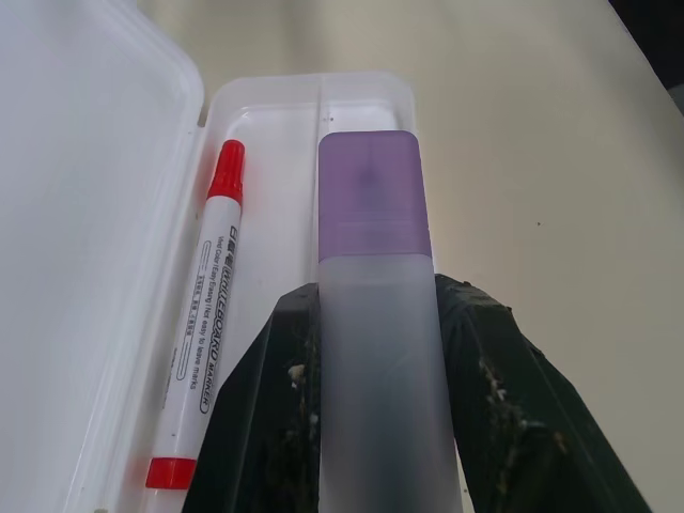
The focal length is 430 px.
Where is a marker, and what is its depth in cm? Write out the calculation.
Location: (190, 384)
Edges: (182, 312), (225, 321)
Apparent size = √((225 − 182)² + (321 − 312)²) = 44 px
Actual size ≈ 1.4 cm
Distance = focal length × actual size ÷ apparent size = 430 × 1.4 ÷ 44 = 13.7 cm
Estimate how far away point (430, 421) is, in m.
0.077
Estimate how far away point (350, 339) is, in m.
0.083
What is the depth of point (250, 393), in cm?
6.3
